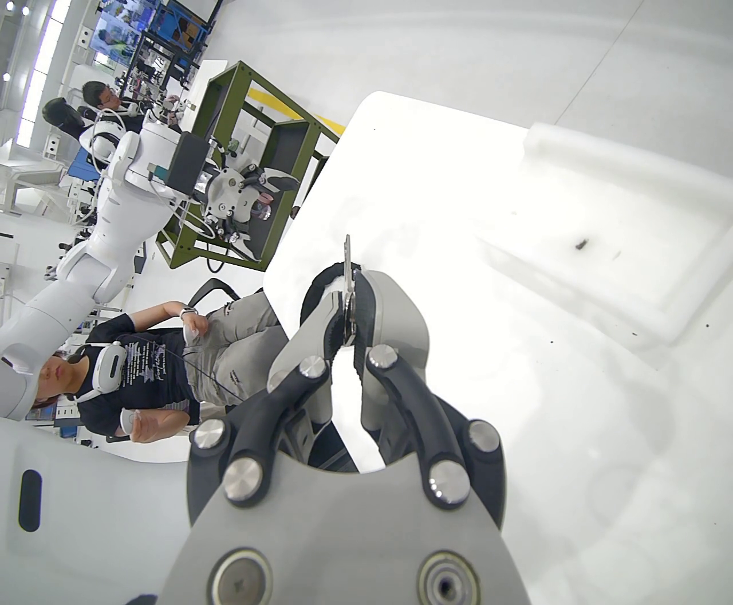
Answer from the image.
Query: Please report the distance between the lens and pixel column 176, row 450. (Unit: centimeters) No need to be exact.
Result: The camera is 216 centimeters from pixel column 176, row 450.
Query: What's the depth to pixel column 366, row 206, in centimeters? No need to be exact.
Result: Looks like 59 centimeters.
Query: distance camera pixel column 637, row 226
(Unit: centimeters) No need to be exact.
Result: 28 centimeters from the camera.
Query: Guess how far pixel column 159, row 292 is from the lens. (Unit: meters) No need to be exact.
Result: It's 3.18 meters away.
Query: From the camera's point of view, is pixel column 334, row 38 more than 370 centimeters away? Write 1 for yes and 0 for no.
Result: 0
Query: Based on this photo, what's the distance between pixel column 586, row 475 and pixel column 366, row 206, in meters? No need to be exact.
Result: Close to 0.55 meters.
